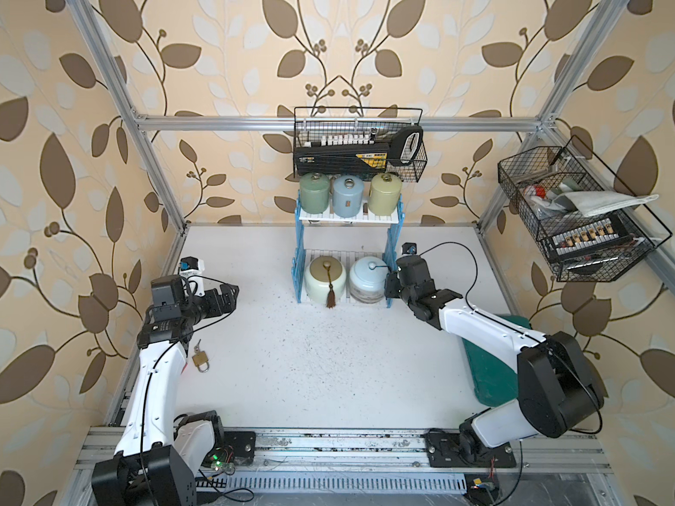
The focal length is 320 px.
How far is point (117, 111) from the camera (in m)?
0.89
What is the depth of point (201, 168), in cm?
107.5
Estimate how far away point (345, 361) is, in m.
0.89
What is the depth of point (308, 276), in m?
0.95
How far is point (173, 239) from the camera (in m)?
1.25
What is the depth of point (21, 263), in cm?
60.1
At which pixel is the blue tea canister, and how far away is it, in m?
(347, 193), 0.810 m
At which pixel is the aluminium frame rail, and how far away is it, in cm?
(135, 125), 93.2 cm
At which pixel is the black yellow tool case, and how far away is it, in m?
(379, 157), 0.835 m
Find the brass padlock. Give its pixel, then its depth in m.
(200, 359), 0.893 m
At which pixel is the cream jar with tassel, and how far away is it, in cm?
(325, 276), 92.8 cm
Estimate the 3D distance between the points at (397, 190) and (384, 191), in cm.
3.4
